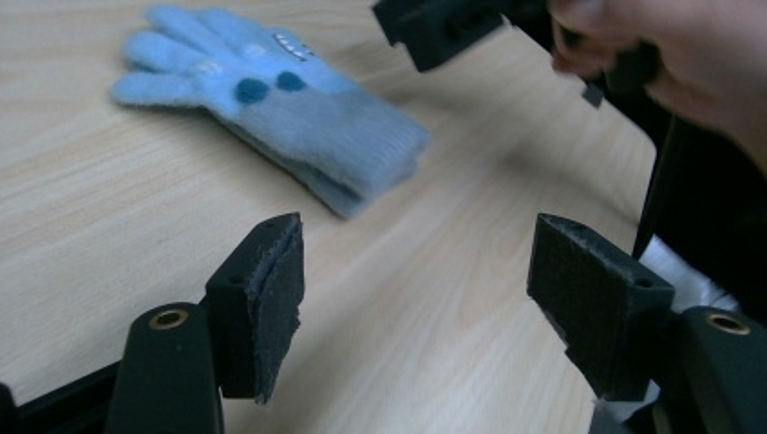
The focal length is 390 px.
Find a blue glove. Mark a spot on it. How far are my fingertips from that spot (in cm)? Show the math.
Where the fingertips would meet: pixel (417, 243), depth ≈ 11.4 cm
Blue glove: pixel (232, 67), depth ≈ 16.7 cm
Ahead = object depth - fingertip depth = 16.7 - 11.4 = 5.3 cm
Right of the fingertips ≈ -7.4 cm
Down from the fingertips ≈ -7.1 cm
Straight-line distance = √(ahead² + right² + down²) = √(5.3² + (-7.4)² + (-7.1)²) = 11.5 cm
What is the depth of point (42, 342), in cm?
10.6
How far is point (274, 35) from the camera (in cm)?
20.0
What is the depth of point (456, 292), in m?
0.18
